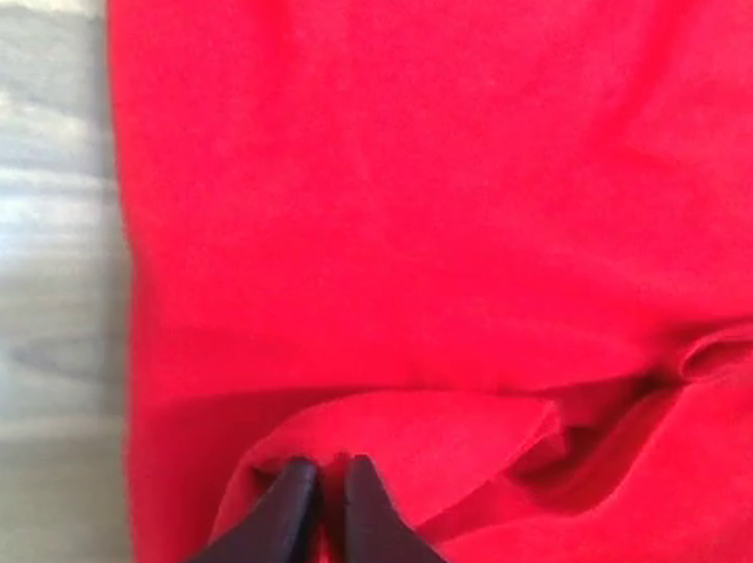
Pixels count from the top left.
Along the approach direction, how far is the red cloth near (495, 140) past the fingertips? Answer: Approximately 10.9 cm.
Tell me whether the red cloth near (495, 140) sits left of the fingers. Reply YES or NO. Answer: NO.
